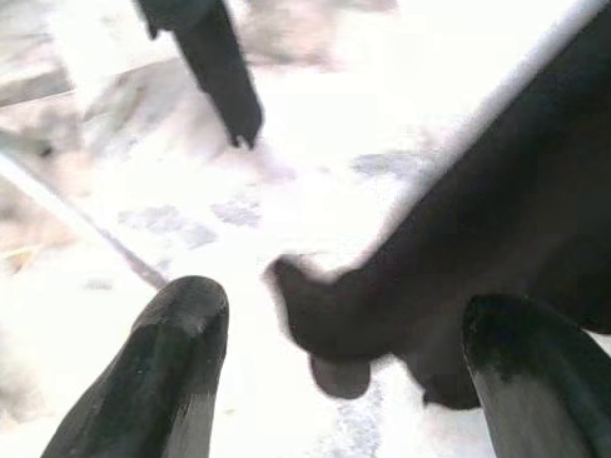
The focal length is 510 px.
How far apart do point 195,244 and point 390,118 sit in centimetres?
39.0

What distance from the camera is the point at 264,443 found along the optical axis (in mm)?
699

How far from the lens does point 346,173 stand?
33.36 inches

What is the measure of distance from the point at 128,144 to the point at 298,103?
33.1 centimetres

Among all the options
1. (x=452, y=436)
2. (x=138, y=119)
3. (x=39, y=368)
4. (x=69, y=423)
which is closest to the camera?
(x=69, y=423)

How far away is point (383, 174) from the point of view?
0.83 metres

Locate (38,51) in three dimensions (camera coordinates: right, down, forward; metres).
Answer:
(-0.582, -0.385, 1.116)

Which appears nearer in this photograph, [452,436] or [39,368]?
[452,436]

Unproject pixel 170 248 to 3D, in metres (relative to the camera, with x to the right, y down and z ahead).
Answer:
(-0.228, 0.034, 0.859)

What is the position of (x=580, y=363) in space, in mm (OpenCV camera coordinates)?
(37, 18, 69)

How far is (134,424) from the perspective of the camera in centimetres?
5.6

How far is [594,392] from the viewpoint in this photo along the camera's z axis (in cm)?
6.4

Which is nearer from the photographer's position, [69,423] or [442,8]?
[69,423]

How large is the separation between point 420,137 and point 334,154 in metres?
0.14

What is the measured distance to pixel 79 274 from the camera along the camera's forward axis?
0.87 m

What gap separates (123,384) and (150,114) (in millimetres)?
987

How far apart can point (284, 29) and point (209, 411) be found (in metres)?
0.99

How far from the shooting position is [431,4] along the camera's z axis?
94.2 cm

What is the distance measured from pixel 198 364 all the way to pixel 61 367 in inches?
34.00

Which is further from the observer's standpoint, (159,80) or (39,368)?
(159,80)

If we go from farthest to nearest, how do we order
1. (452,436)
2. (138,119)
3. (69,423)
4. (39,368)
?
(138,119), (39,368), (452,436), (69,423)

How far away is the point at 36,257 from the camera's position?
0.90 metres

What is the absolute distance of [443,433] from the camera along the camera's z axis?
2.149 feet
